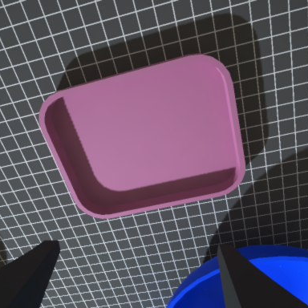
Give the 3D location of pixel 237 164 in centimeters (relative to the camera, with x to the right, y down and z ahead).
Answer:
(5.3, 0.6, 16.4)

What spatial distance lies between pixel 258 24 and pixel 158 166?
0.100 metres

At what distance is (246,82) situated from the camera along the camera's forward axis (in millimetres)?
151

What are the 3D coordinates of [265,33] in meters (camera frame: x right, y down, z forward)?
(0.060, -0.065, 0.140)

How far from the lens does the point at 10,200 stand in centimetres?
19.5

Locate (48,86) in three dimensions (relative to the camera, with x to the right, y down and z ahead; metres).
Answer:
(-0.063, -0.040, 0.160)

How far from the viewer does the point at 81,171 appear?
0.584 feet

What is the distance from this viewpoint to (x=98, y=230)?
0.201 meters

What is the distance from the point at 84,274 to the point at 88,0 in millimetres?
198

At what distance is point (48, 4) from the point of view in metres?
0.142

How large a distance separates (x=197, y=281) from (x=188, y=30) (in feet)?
0.476

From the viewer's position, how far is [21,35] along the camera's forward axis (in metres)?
0.149

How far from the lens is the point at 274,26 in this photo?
13.8cm

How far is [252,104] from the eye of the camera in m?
0.156

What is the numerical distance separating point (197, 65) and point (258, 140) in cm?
6.1

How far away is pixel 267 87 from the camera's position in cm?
15.1

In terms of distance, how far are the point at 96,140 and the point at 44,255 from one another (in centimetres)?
8.6
